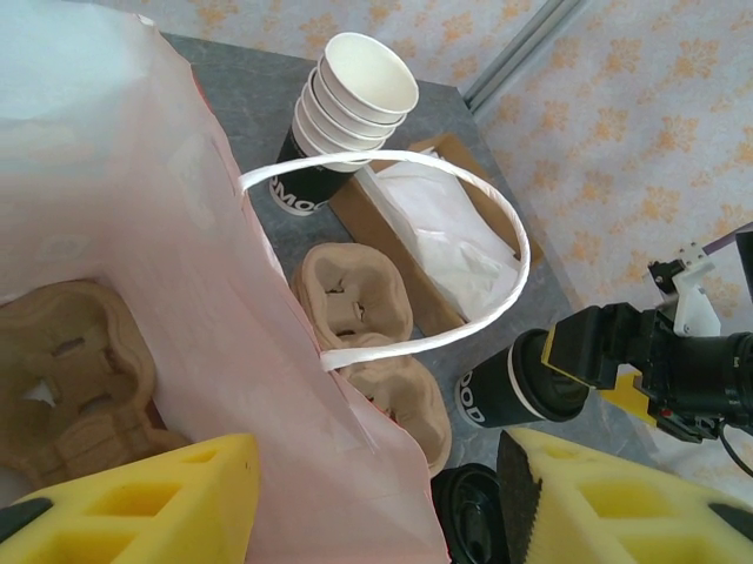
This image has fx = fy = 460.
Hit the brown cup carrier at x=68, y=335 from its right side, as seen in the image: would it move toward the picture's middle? no
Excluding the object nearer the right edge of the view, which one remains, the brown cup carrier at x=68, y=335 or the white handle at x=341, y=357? the brown cup carrier
